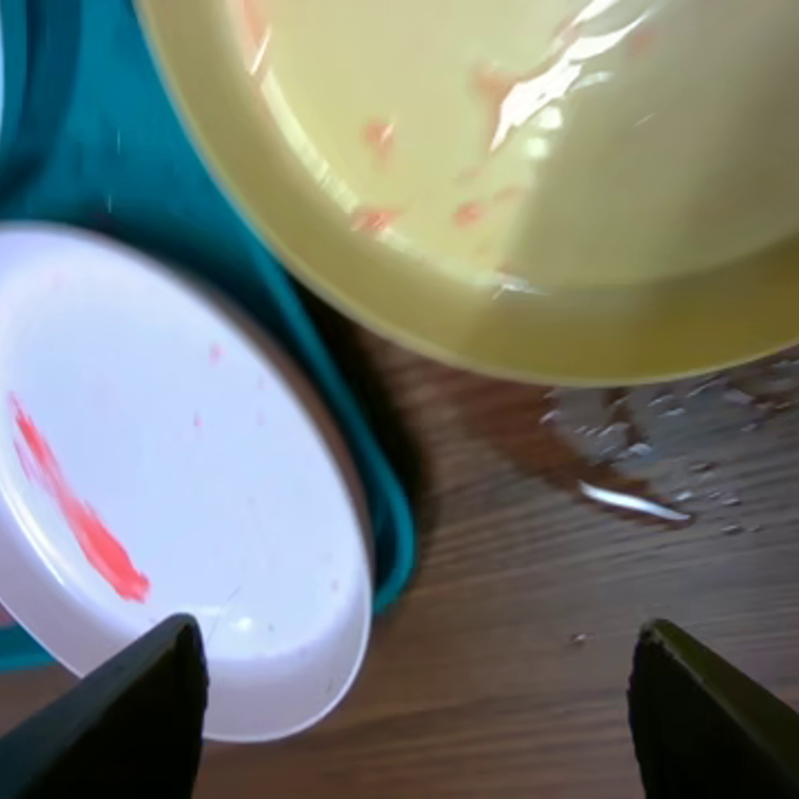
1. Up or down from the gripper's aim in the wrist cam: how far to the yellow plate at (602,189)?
Up: 0.05 m
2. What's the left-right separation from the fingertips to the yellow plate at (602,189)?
Right: 0.04 m
